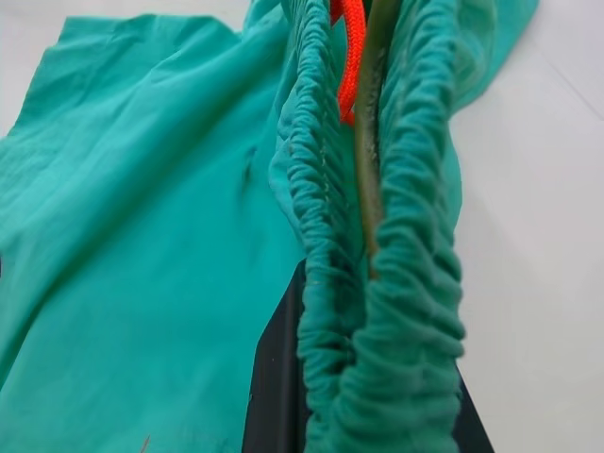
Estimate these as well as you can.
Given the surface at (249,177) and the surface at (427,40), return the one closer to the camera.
the surface at (427,40)
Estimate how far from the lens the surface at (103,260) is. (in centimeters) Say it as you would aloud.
fifteen centimetres
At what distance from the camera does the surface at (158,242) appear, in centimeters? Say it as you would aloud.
sixteen centimetres
